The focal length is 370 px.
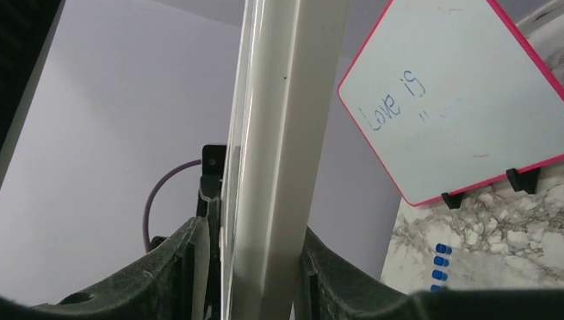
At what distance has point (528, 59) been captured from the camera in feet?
1.377

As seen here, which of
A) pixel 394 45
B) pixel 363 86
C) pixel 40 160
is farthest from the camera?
pixel 40 160

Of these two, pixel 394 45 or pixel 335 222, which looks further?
pixel 335 222

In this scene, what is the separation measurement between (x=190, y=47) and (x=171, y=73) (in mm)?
83

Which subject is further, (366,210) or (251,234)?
(366,210)

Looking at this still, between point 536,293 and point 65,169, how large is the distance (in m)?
0.968

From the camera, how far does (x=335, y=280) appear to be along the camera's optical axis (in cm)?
8.2

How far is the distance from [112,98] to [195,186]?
0.292 metres

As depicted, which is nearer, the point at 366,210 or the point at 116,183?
the point at 116,183

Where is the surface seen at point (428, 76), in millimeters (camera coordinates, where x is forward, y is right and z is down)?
(565, 214, -122)

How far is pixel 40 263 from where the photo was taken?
2.640 feet

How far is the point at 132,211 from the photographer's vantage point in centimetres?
85.1

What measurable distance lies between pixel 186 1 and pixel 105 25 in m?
0.211

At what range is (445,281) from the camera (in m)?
0.625

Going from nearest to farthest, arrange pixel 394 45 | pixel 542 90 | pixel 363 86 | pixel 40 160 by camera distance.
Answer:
pixel 542 90 < pixel 394 45 < pixel 363 86 < pixel 40 160

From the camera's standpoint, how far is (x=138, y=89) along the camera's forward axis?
89.8cm

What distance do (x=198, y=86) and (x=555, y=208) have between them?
74.3cm

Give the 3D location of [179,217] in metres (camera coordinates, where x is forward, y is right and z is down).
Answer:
(0.869, -0.244, 0.137)

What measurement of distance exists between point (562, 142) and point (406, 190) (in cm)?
35.5

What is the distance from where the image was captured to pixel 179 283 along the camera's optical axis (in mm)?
93

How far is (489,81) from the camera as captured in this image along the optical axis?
1.560ft

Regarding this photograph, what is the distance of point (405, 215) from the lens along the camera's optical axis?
84.5 centimetres

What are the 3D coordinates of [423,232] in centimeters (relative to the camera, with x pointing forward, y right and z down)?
(74.5, 27.7, 14.3)
